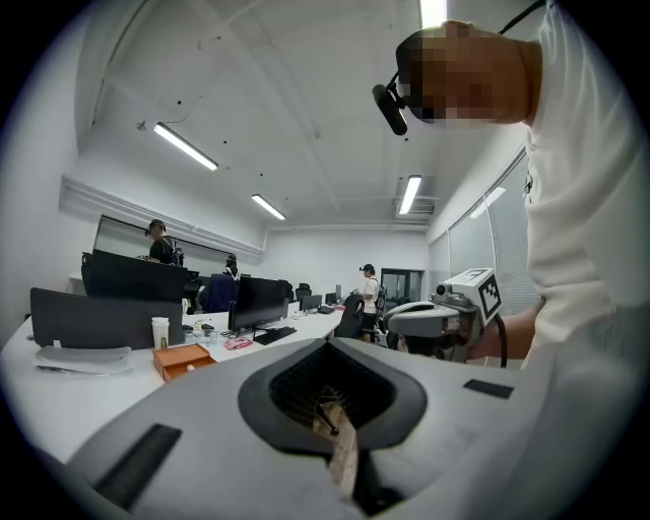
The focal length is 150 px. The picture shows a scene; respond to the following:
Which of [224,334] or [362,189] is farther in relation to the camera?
[362,189]

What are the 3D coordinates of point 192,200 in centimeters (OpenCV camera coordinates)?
(-315.7, -141.3, 281.5)

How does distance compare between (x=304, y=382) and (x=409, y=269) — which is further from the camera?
(x=409, y=269)

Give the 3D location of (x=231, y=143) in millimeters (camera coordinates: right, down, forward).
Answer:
(-1782, -2196, 2195)

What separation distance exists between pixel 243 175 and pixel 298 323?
136.10 inches

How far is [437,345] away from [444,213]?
338.7cm

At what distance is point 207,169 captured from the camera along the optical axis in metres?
2.660

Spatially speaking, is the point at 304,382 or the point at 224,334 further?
the point at 224,334

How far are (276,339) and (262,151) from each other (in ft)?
10.462

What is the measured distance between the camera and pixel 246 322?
102.1cm

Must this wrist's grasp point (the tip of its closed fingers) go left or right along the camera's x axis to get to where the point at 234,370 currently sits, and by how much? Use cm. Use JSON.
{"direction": "left", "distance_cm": 5.0}

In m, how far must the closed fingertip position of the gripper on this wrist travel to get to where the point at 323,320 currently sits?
2.001

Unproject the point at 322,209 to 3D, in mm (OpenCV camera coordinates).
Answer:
(-102, -1561, 4594)

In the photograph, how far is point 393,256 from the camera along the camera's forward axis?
3.975m

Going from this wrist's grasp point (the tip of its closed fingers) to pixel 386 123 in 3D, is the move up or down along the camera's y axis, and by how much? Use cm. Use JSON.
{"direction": "up", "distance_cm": 223.8}

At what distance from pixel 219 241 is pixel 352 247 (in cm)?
371.8

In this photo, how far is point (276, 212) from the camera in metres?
3.763

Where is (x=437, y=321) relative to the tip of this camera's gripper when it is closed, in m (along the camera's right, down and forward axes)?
(0.142, 0.030, 0.062)

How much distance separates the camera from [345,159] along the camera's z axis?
273.8 cm

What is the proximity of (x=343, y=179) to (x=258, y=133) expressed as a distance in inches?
79.95

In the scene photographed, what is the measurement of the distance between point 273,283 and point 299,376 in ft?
4.449

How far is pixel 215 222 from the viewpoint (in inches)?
136.30

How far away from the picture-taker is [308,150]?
7.697 ft

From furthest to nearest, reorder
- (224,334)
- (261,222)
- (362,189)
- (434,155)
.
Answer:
(261,222)
(362,189)
(434,155)
(224,334)

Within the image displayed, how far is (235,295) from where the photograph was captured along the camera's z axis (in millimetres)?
1831

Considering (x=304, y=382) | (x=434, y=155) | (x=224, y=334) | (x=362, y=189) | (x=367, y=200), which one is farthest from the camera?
(x=367, y=200)

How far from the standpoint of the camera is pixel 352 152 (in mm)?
2551
